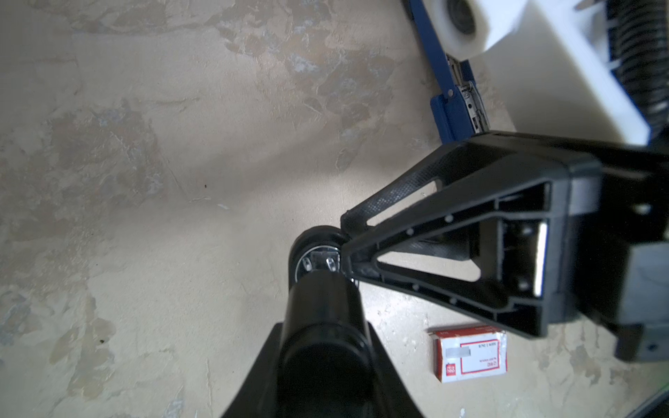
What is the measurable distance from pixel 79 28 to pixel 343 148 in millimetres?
233

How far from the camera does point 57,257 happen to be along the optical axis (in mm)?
182

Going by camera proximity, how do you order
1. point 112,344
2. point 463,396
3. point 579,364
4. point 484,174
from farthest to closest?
point 579,364 → point 463,396 → point 112,344 → point 484,174

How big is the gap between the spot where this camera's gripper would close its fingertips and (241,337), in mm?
140

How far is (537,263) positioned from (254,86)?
8.59 inches

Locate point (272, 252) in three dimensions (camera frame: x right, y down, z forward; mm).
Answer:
(-43, 41, 207)

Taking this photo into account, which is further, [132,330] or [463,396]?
[463,396]

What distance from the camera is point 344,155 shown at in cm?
21.9

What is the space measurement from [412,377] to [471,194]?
21.6cm

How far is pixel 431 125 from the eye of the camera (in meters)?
0.235

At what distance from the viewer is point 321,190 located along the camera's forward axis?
8.47 inches

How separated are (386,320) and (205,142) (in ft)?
0.731

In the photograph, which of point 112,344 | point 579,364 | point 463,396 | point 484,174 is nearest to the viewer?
point 484,174

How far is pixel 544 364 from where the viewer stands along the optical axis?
248 millimetres

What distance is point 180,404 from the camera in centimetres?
19.3

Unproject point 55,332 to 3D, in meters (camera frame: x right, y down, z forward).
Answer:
(-0.206, 0.095, 0.181)

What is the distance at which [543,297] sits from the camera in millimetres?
83

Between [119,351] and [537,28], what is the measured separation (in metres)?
0.307

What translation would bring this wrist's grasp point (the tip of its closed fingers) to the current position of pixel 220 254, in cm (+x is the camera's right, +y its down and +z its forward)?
(-8.5, -0.9, 10.6)

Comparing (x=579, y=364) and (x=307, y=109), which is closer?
(x=307, y=109)

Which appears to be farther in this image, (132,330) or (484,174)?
(132,330)

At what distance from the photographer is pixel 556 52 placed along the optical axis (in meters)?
0.078

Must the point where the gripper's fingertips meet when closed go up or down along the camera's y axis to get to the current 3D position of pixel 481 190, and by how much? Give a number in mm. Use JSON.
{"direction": "up", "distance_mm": 55}

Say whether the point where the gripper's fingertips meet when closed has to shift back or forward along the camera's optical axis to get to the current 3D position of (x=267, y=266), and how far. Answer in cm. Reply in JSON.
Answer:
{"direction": "forward", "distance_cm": 11.2}

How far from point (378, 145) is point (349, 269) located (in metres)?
0.148

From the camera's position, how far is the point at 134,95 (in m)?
0.193

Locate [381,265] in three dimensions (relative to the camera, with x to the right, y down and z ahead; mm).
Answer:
(27, 27, 106)
